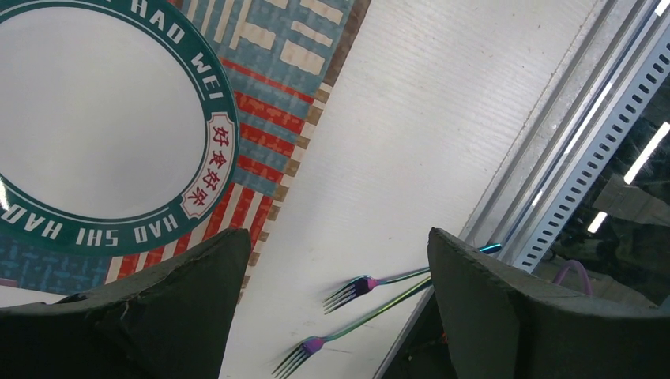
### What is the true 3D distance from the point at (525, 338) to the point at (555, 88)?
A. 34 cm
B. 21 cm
A

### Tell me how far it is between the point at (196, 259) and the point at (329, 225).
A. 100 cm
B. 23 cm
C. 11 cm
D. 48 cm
B

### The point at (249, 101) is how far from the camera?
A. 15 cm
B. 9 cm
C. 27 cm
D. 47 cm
C

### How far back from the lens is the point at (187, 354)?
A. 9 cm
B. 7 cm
A

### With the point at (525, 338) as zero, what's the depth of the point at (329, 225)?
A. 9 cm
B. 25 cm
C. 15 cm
B

